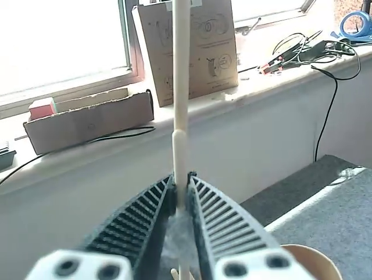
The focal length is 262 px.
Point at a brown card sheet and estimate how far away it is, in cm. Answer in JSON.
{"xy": [197, 53], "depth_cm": 49.9}
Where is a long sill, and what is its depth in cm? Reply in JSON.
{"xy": [279, 72], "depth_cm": 61.3}
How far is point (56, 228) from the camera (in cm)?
42.7
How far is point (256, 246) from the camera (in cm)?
8.3
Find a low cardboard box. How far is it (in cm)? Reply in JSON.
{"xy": [88, 119], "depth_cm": 38.5}
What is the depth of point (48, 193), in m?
0.406
